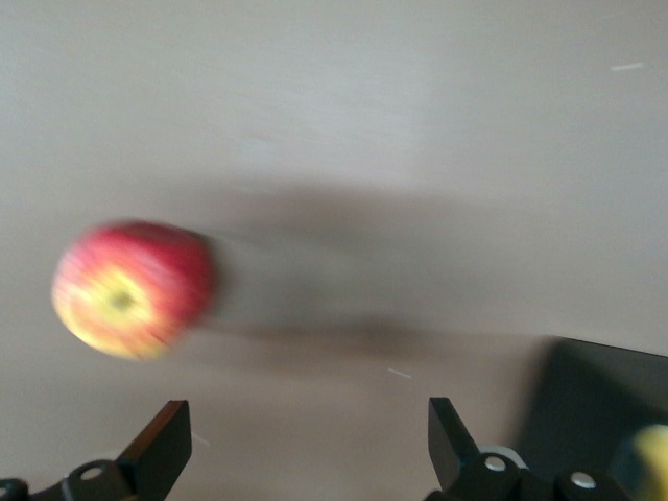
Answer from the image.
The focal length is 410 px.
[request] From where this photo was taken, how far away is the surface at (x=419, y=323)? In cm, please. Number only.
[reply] 26.3
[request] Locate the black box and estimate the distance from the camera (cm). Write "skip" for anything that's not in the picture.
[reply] (x=600, y=402), 20.4 cm
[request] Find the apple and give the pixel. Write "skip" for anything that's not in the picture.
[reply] (x=129, y=289)
